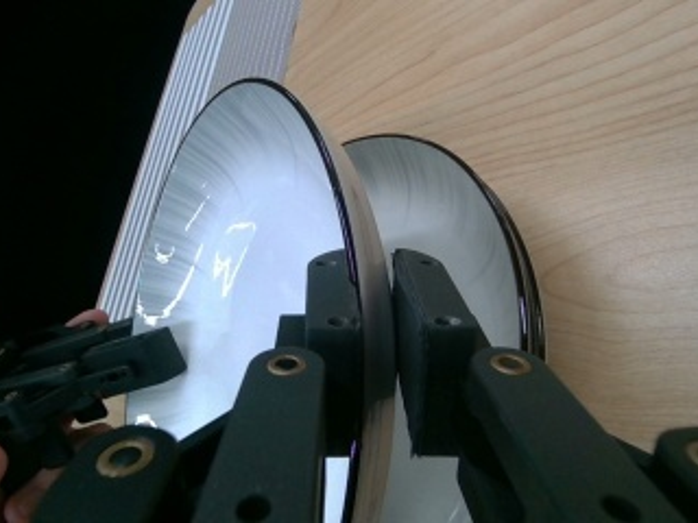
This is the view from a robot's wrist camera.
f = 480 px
How much extra depth does the spot at pixel (118, 114) have over the spot at pixel (502, 107)?
1. 71.5 inches
2. 139.3 inches
3. 36.7 inches
4. 18.8 inches
4.
How far from the spot at pixel (502, 107) is the spot at pixel (491, 493)?
1. 6.7 inches
2. 4.3 inches
1.
is the spot at pixel (491, 493) nearer to camera compared to the spot at pixel (563, 319)
1. No
2. Yes
2.
